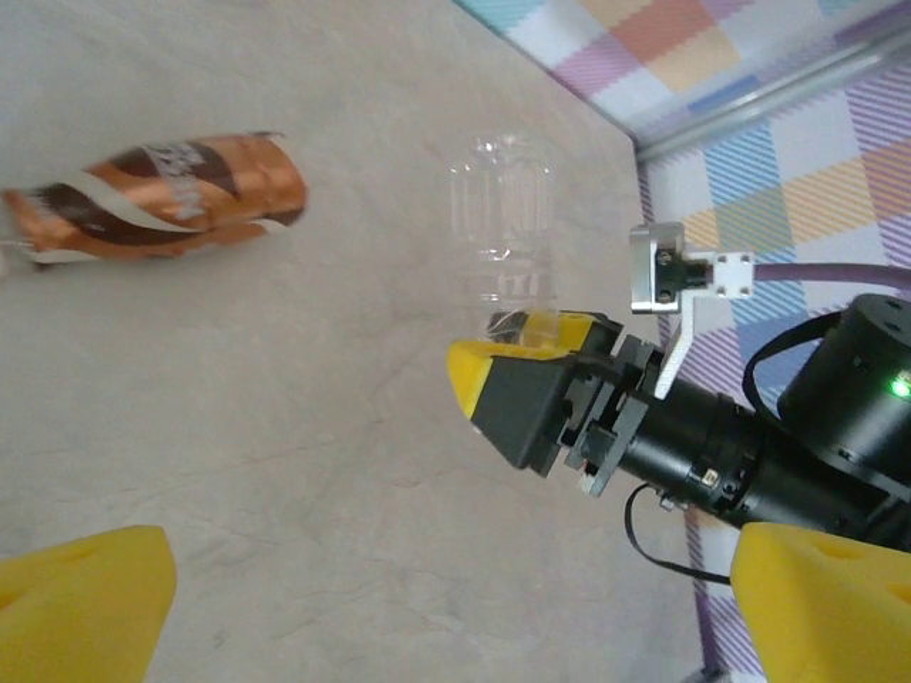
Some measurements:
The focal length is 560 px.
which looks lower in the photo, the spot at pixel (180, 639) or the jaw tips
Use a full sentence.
The spot at pixel (180, 639) is lower in the photo.
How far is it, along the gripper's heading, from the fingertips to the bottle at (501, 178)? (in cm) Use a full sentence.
For the fingertips to be even with the bottle at (501, 178), the arm must advance 21.8cm.
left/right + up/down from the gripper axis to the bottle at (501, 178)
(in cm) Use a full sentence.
Aligning the claw with the bottle at (501, 178) in the gripper's own frame takes 2.7cm to the right and 2.4cm up.
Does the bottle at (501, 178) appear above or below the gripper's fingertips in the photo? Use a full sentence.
In the photo, the bottle at (501, 178) is above the gripper's fingertips.
